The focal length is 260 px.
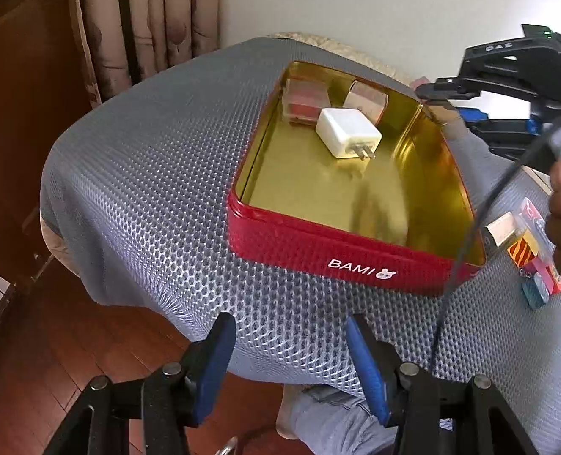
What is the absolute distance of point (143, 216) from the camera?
0.190 meters

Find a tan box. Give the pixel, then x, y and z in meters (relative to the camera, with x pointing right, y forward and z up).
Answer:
(364, 100), at (0.089, 0.246, 0.140)

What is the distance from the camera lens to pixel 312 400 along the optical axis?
0.263 m

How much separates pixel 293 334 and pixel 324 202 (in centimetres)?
11.0

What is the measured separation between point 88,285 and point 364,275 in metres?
0.412

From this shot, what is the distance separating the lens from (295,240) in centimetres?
14.2

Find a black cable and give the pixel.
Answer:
(477,219)

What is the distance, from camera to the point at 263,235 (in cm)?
14.4

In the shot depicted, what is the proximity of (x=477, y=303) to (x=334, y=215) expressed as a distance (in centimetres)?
16.8

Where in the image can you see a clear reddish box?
[304, 100]

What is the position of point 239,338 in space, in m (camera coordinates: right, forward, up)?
(-0.029, 0.164, -0.075)

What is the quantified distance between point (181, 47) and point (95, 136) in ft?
1.634

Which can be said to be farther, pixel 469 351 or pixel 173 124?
pixel 173 124

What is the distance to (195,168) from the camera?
0.220 m

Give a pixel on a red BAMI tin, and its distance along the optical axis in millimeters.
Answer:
(336, 252), 144 millimeters

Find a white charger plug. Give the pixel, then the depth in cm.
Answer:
[346,132], 22.1 cm

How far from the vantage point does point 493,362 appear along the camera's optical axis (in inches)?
6.14

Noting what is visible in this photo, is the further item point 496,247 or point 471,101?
point 471,101

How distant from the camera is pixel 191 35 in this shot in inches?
21.60

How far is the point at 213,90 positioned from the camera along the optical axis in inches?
11.87

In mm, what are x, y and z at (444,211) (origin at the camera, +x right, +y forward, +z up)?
(149, 202, 18)

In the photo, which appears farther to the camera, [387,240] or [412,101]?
[412,101]
